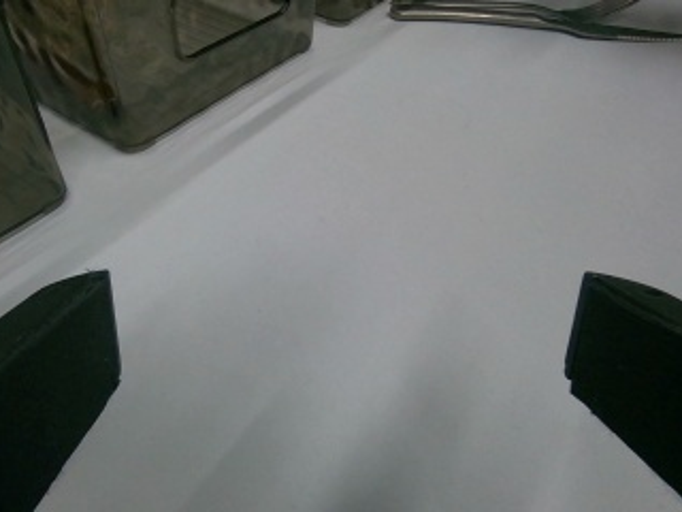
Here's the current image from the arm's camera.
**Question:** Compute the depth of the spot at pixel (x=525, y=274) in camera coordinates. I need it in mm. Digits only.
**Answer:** 188

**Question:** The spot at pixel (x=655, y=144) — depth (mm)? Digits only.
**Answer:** 264

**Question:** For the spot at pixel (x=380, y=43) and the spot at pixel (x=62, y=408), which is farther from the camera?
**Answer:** spot at pixel (x=380, y=43)

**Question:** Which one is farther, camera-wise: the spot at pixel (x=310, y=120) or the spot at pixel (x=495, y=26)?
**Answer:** spot at pixel (x=495, y=26)

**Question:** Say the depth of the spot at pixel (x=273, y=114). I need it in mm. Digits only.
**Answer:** 238

